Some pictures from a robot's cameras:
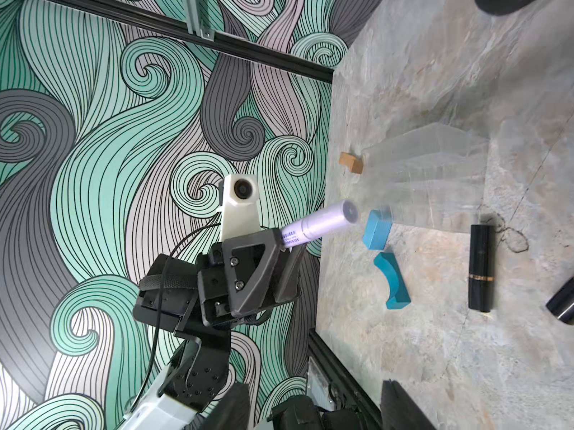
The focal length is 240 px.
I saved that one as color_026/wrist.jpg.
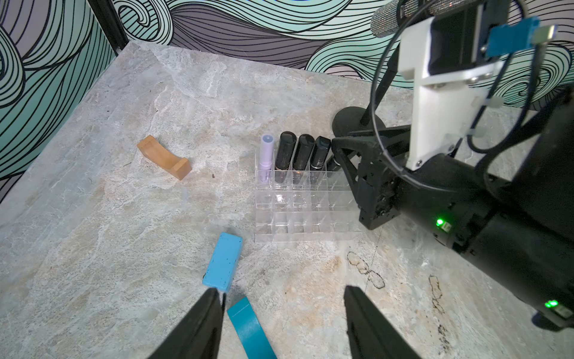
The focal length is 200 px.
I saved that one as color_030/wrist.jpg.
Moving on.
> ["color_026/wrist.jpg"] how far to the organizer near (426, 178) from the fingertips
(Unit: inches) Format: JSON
{"answer_in": 11.1}
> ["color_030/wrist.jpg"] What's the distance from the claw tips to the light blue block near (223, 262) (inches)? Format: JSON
{"answer_in": 6.1}
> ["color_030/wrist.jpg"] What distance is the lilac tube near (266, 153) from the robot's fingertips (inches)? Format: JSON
{"answer_in": 6.9}
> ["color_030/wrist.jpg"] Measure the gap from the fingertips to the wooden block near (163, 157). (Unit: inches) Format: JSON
{"answer_in": 11.3}
